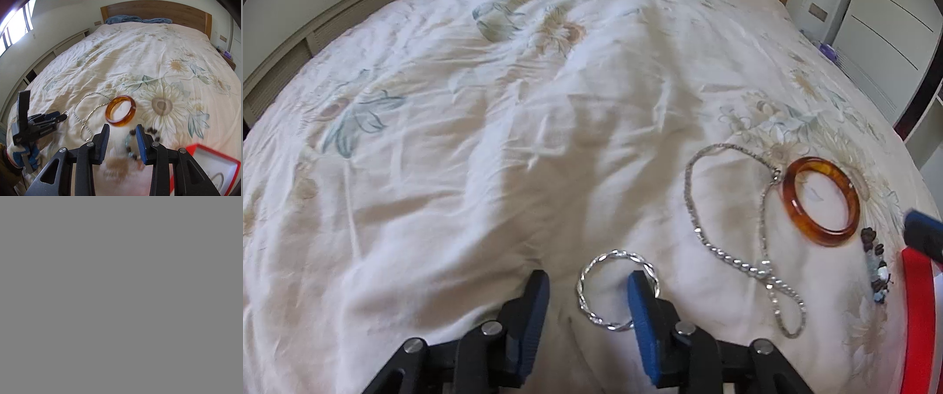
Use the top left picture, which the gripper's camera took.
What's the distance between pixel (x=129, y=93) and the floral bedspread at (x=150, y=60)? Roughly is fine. about 18 cm
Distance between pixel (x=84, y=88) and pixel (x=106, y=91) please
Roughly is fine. about 7 cm
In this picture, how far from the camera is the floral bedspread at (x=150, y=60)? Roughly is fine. about 31 cm
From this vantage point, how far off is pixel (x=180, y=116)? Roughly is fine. about 17 cm
